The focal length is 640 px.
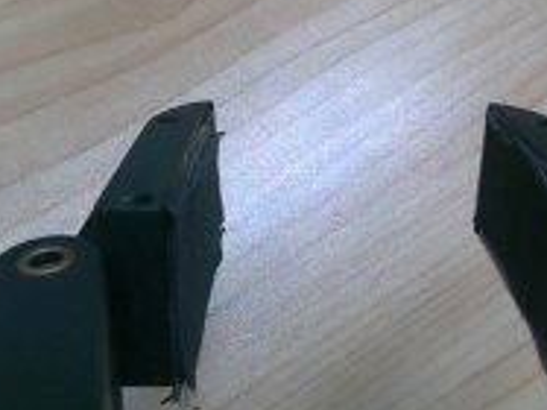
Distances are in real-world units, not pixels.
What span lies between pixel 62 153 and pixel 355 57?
0.246ft

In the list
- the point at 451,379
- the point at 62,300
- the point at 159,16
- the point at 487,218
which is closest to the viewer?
the point at 62,300

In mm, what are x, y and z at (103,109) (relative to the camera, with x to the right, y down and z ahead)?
(-37, -21, 141)

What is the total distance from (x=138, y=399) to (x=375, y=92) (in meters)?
0.09

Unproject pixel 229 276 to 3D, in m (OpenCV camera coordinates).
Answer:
(-0.009, 0.014, 0.132)

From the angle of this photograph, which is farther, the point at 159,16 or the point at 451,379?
the point at 159,16

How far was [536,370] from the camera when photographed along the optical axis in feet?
0.44

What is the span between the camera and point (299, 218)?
0.458ft

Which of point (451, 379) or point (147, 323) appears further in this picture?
point (451, 379)

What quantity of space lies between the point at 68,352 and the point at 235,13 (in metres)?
0.12

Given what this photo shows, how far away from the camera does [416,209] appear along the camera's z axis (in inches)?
5.74

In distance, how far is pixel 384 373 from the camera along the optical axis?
12.9 centimetres

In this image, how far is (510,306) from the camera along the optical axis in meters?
0.14

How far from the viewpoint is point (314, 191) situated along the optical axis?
5.63 inches

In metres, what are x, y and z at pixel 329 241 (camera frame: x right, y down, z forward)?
(0.012, 0.008, 0.139)

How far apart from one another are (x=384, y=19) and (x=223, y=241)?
7.7 centimetres

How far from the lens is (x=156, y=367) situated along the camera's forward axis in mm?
84

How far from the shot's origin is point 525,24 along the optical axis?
17.5 centimetres

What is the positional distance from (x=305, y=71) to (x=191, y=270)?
81mm

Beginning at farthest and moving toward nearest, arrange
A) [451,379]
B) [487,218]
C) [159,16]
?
[159,16], [451,379], [487,218]

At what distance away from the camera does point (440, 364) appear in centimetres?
13.2

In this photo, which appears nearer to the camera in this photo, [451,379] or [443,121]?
[451,379]
